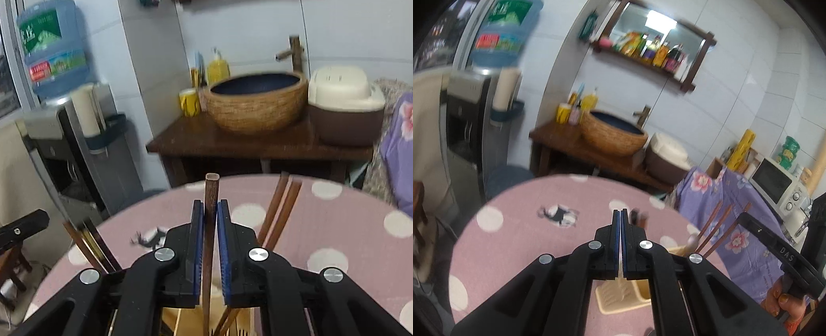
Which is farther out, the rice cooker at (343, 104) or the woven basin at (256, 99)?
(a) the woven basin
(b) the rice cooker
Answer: a
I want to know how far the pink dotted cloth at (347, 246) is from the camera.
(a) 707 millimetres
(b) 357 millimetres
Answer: b
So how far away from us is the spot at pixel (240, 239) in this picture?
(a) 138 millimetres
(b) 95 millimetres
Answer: b
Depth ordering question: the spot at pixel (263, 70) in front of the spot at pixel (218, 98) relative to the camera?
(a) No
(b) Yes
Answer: a
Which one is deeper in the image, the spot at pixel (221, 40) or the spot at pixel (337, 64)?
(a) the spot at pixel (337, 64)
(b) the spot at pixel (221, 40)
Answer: b
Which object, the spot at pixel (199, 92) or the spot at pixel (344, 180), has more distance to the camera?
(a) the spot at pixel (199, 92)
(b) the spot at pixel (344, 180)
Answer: a
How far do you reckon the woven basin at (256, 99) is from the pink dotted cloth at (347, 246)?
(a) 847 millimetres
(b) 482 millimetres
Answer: b
